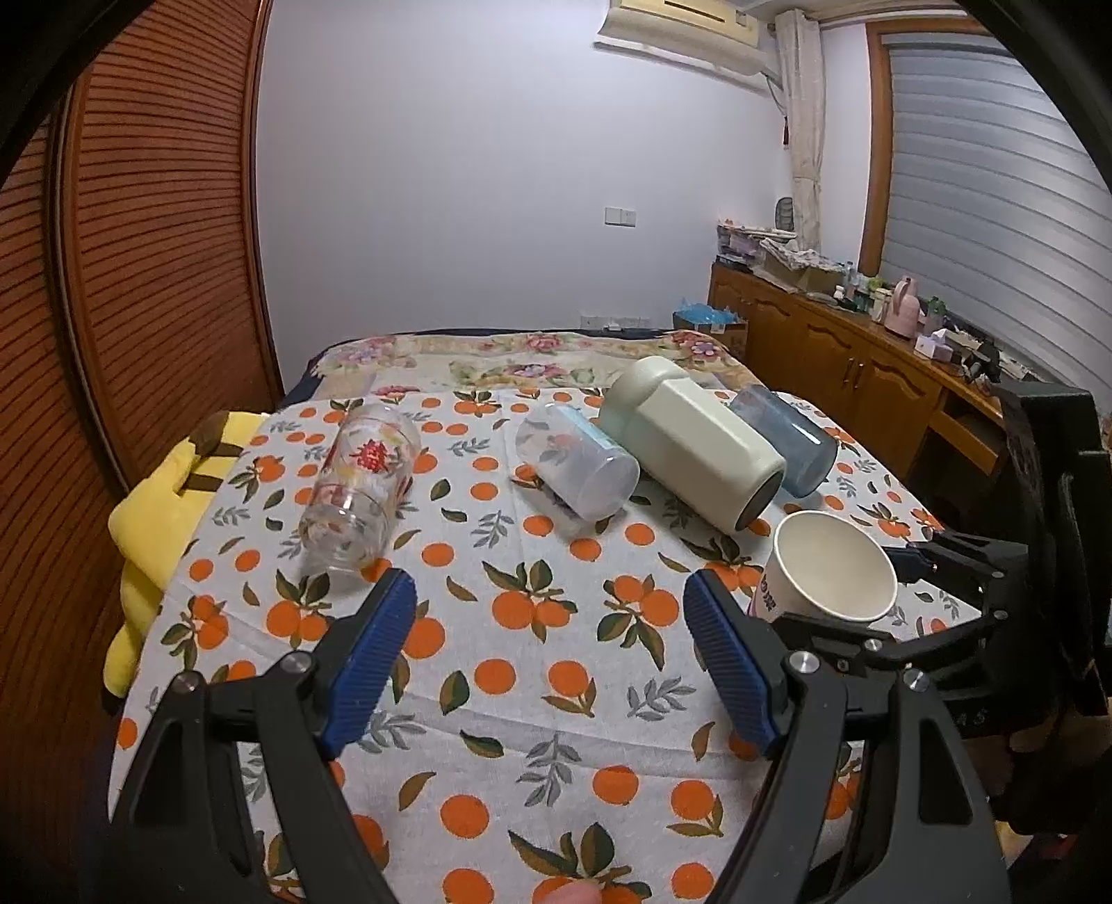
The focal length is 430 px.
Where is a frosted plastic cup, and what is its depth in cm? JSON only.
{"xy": [569, 453], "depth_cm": 28.7}
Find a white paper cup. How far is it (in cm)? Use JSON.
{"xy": [824, 569], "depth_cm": 18.5}
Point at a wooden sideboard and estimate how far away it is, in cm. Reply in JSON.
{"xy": [905, 406], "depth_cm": 109.4}
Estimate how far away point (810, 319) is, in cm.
151.1
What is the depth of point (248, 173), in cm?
73.4
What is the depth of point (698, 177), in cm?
187.7
